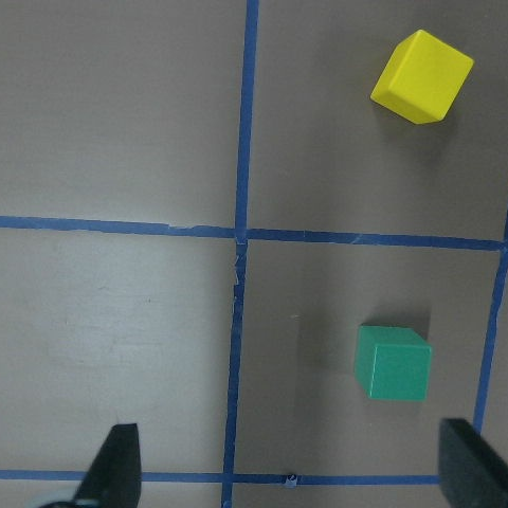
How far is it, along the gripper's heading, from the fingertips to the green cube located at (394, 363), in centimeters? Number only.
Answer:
24.4
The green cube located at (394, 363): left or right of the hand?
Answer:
right
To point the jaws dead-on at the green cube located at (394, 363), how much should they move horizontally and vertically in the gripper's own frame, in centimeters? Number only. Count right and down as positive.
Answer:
(10.8, 6.0)
